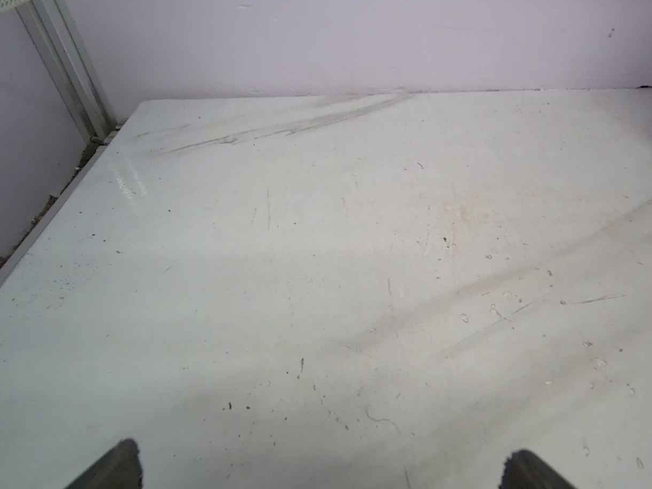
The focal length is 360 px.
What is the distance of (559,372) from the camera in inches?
7.10

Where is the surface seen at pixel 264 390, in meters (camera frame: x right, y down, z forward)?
(-0.032, 0.071, 0.182)

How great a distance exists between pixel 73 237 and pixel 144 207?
0.173 feet

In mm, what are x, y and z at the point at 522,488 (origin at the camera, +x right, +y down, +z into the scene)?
(48, 56, 84)

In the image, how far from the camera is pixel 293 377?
186 mm

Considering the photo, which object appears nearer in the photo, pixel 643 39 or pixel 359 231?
pixel 359 231

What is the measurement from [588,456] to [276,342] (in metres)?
0.157

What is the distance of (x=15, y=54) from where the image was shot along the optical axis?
13.31 inches

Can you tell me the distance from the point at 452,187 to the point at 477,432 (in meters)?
0.182

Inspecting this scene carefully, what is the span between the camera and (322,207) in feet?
0.922

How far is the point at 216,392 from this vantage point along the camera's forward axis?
0.599 ft

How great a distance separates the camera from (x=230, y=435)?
0.167m

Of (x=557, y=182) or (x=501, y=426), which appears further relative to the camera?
(x=557, y=182)

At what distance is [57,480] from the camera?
0.158m

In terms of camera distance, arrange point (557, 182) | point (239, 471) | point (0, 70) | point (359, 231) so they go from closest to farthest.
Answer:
1. point (239, 471)
2. point (359, 231)
3. point (557, 182)
4. point (0, 70)

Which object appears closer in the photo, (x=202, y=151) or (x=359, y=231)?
(x=359, y=231)

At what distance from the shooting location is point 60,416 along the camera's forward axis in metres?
0.178

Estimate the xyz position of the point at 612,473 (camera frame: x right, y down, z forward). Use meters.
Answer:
(0.125, 0.093, 0.148)

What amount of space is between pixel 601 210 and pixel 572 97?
0.182 meters

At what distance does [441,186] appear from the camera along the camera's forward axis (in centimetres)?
29.1

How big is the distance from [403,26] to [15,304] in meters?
0.388

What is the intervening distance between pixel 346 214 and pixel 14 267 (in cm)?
23.6

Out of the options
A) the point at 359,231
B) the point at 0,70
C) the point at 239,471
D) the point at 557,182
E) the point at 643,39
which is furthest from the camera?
the point at 643,39
